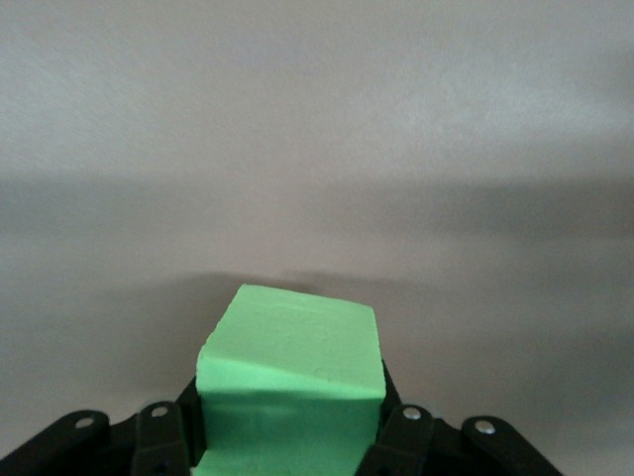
**Range to the spot at <0, 297>? Measure in cm. Round it. Leave out the unit.**
20

**Please estimate how far the spot at <52, 240> lies from the spot at <0, 297>. Measure in cm. Round it. Leave out the unit.**
4

**Find the depth of the spot at <52, 240>. Measure in cm. Round it. Leave out the unit.**
20

**depth of the spot at <534, 458>
Measure in cm. Round it. Leave out the unit.**
9

**what depth is the spot at <463, 33> at
Measure in cm. Round it. Leave out the unit.**
20

**What is the direct line distance between the spot at <534, 458> and the spot at <179, 239>? Measure in cm. Round it. Leave out the unit.**
18

**What is the distance between the spot at <409, 38> and the spot at <155, 254>, measured point to point? Measure in cm. Round it. Leave out the unit.**
18

